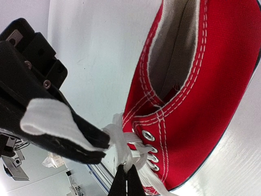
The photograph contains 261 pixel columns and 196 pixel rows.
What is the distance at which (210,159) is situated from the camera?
0.365 ft

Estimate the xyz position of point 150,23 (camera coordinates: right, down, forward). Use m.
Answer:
(0.024, -0.076, 0.128)

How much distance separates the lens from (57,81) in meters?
0.112

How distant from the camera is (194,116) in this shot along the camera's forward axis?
0.231 feet

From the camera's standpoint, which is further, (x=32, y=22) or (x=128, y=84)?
(x=32, y=22)

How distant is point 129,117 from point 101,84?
139 mm

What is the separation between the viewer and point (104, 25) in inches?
7.27

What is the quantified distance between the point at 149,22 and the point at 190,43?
2.10 inches

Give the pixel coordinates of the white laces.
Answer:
(122, 141)

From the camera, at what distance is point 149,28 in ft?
0.432

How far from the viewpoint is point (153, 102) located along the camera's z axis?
7.8 cm

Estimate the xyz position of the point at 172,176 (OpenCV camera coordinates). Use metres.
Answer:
(0.040, 0.069, 0.106)

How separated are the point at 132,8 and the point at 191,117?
0.445ft

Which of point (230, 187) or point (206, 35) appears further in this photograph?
point (230, 187)

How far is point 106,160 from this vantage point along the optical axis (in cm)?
28.7

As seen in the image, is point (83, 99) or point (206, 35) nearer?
point (206, 35)

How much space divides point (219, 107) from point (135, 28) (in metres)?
0.124

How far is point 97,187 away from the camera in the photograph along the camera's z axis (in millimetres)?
378
